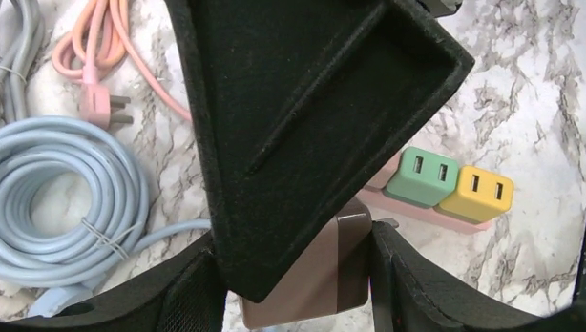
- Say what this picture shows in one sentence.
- The picture shows a black gripper above a marbled surface with coiled cords and a colourful power strip.
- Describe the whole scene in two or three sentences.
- A black gripper reaches over a marbled white and grey surface, holding a brownish-pink object. Beside it is a power strip with green and yellow outlet blocks on a pink base. Coiled cords in light blue, pink and grey lie on the left.
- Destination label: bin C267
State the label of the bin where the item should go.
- The item should go in bin C267.
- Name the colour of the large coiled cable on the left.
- The large coiled cable is light blue.
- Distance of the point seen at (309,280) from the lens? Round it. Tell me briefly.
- The point seen at (309,280) sits about 0.13 metres away.
